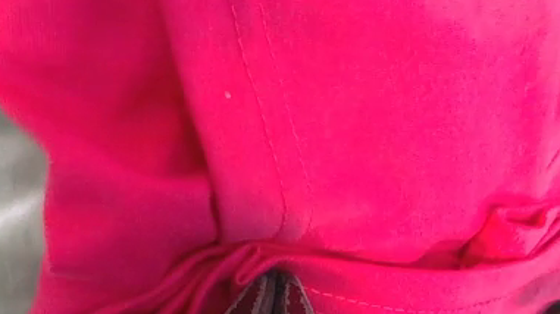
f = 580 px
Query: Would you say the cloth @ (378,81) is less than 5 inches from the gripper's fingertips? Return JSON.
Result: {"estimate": true}
